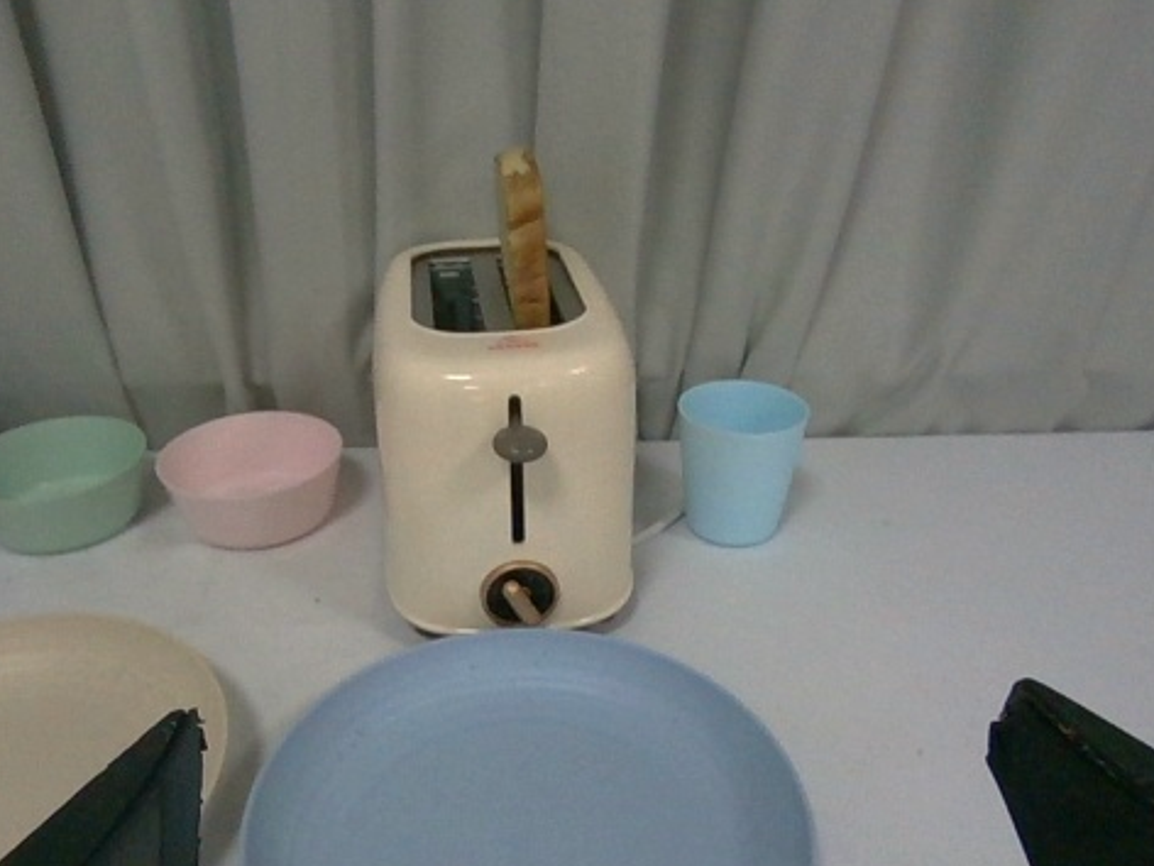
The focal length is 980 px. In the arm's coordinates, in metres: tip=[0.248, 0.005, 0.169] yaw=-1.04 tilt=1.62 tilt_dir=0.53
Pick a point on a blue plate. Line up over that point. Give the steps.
Blue plate: pixel (531, 847)
Where the gripper would land: below the picture
Offset right in the picture ≈ 0.005 m
Offset up in the picture ≈ 0.206 m
Picture right, in the arm's axes = (cos(yaw), sin(yaw)) = (cos(-1.04), sin(-1.04)) = (0.506, -0.862)
Picture up, in the arm's axes = (-sin(yaw), cos(yaw)) = (0.862, 0.506)
Move = offset right × picture right + offset up × picture up = 0.005 × (0.506, -0.862) + 0.206 × (0.862, 0.506) = (0.180, 0.100) m
Target = tip + move = (0.248, 0.005) + (0.180, 0.100) = (0.428, 0.105) m
Distance to move = √(0.180² + 0.100²) = 0.206 m
Lined up already (within 0.02 m)? 0.206 ≥ 0.02, so no
